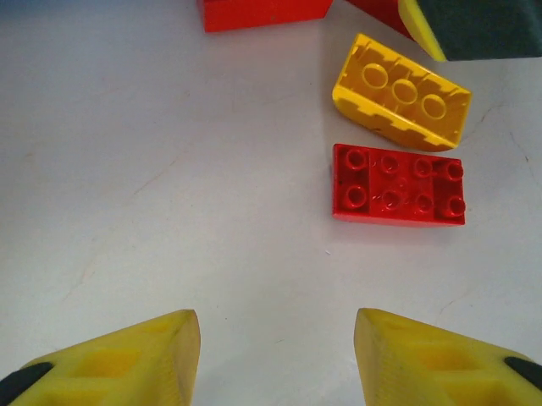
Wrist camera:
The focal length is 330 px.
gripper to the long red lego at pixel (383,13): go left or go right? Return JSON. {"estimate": "right"}
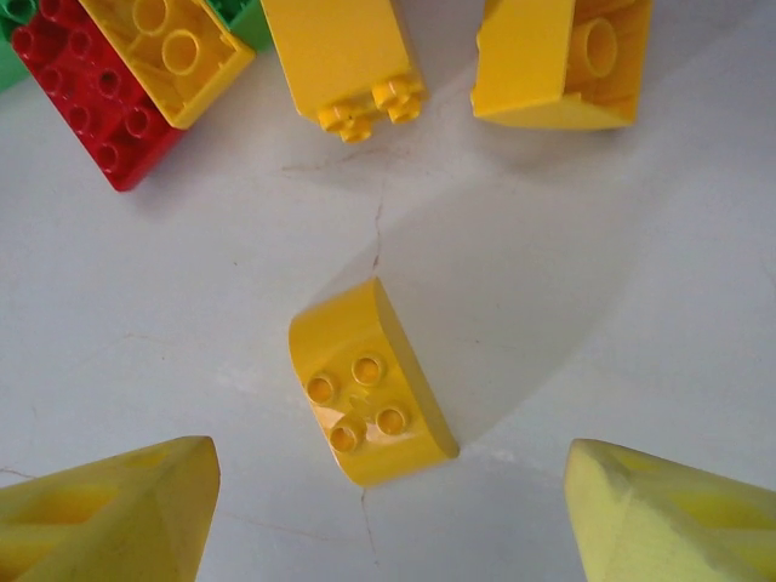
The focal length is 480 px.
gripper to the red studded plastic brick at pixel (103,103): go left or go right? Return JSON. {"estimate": "left"}
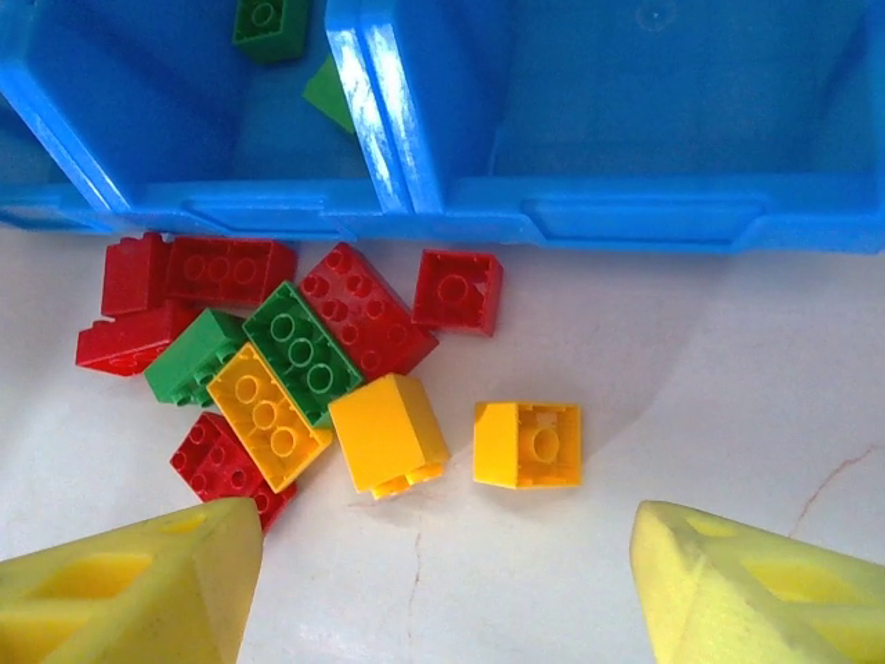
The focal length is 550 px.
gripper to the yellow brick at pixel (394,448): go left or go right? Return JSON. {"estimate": "left"}
